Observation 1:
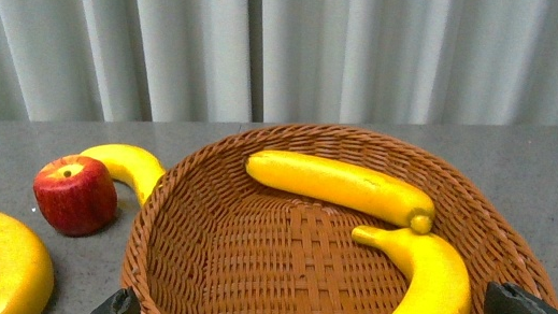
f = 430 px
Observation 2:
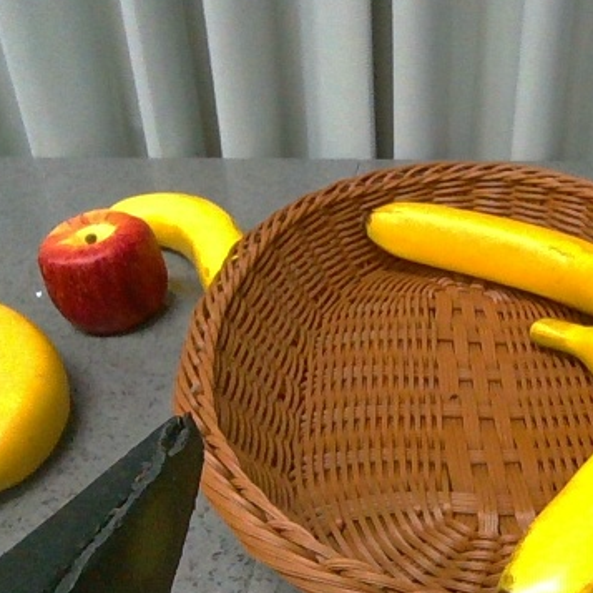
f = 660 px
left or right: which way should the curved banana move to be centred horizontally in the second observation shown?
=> left
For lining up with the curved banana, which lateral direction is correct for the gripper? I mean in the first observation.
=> right
